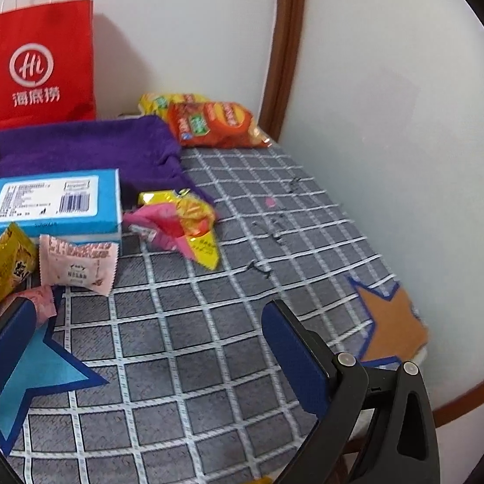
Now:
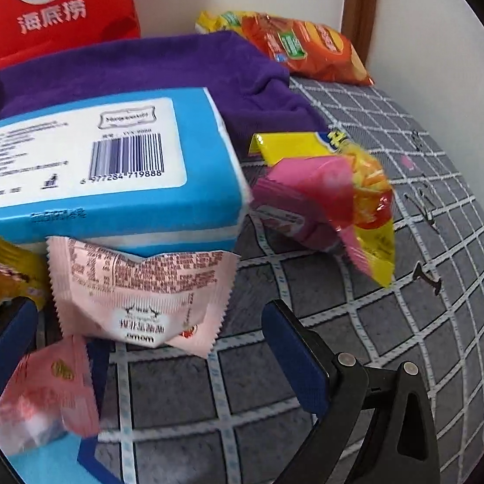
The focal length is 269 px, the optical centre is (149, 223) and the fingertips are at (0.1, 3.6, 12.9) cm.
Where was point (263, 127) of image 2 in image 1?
[152, 187]
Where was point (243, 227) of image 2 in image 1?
[125, 235]
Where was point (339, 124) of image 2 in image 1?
[216, 181]
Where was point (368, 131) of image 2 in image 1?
[241, 184]
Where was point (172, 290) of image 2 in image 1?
[89, 257]
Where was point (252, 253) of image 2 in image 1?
[135, 251]
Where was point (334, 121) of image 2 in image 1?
[214, 179]
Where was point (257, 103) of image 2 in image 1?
[158, 172]
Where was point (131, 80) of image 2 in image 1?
[85, 152]
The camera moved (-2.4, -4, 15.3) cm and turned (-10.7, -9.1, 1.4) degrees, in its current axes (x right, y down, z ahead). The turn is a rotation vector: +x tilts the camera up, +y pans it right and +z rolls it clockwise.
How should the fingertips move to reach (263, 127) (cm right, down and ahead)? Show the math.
Same point in image 1: (152, 187)
Lens distortion: too large to triangulate
Depth ≈ 16.1 cm
Right of the camera ≈ 7.7 cm
Down from the camera ≈ -6.5 cm
Offset = (right, down, depth) - fingertips = (7.7, -6.5, 16.1) - (0.1, 3.6, 12.9) = (7.6, -10.1, 3.2) cm
Between the fingers? no
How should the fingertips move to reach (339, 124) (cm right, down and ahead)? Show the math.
Same point in image 1: (216, 181)
Lens distortion: too large to triangulate
Depth ≈ 19.9 cm
Right of the camera ≈ 18.3 cm
Down from the camera ≈ -9.6 cm
Offset = (right, down, depth) - fingertips = (18.3, -9.6, 19.9) - (0.1, 3.6, 12.9) = (18.2, -13.2, 7.0) cm
Between the fingers? no
